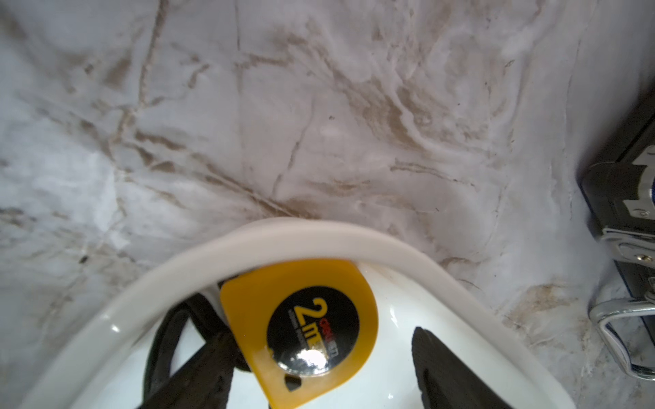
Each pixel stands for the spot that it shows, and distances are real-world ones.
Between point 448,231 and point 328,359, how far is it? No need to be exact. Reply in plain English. Roughly 9 centimeters.
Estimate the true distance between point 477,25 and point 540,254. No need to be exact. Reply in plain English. roughly 14 centimeters
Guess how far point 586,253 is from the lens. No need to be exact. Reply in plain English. Somewhere near 16 centimeters.
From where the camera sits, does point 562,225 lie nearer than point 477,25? no
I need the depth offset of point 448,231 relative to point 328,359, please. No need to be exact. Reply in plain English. Approximately 4 centimeters.
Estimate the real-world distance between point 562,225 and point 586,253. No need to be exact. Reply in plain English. Roughly 4 centimeters.
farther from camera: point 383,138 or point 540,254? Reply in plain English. Point 540,254.
